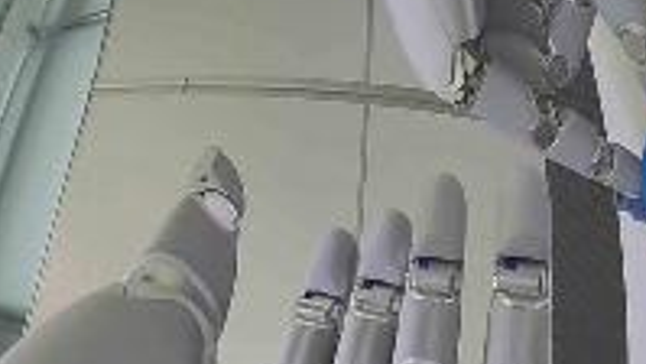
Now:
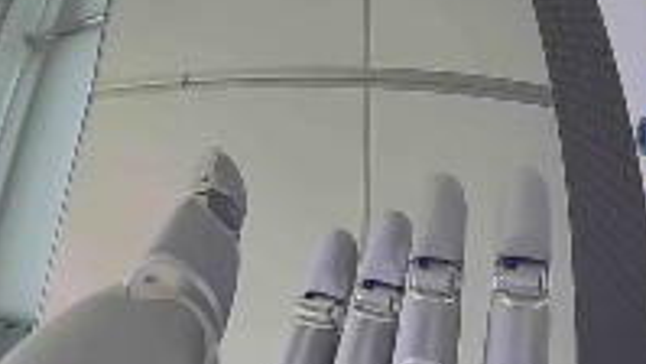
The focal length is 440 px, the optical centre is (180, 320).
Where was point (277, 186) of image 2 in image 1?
[271, 194]
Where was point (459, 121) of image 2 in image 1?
[453, 141]
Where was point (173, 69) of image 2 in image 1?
[174, 72]
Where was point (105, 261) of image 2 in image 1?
[99, 258]
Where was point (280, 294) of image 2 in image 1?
[270, 300]
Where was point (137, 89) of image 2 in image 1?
[137, 89]
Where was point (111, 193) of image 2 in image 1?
[108, 191]
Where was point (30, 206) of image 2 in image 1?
[27, 198]
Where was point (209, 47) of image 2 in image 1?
[210, 51]
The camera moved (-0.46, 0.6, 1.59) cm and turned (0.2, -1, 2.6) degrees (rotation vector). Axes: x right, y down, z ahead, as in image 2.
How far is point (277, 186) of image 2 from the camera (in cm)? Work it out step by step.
Match in image 1: (271, 194)
Lens distortion: too large to triangulate
Estimated depth ≈ 106.6 cm
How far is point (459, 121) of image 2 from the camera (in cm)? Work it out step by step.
Match in image 1: (453, 141)
Lens distortion: too large to triangulate
Estimated depth ≈ 91.4 cm
